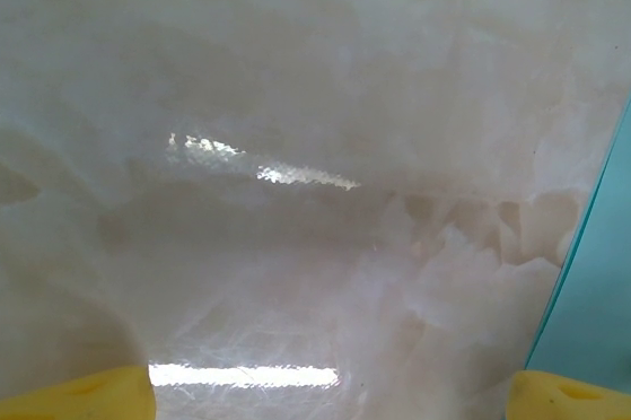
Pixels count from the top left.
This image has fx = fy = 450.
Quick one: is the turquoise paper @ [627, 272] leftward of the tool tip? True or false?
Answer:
False
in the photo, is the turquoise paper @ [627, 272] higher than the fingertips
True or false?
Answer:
True
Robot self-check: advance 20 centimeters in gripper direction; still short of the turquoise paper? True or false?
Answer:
False
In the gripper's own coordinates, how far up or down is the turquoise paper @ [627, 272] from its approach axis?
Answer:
Down 2.4 centimeters
